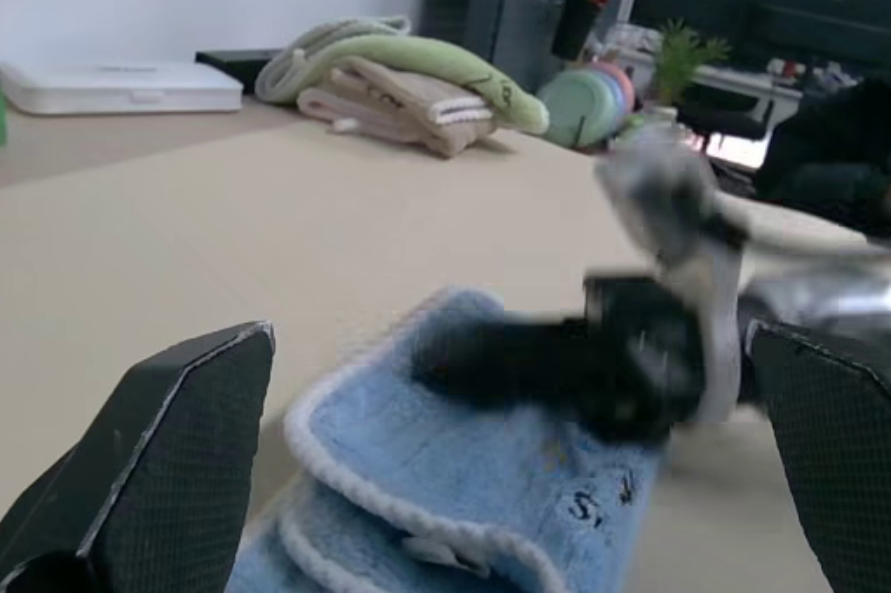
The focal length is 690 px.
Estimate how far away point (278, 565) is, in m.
0.189
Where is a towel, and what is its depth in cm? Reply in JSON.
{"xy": [442, 557], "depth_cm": 18.8}
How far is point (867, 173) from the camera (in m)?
1.098
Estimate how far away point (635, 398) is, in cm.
24.6
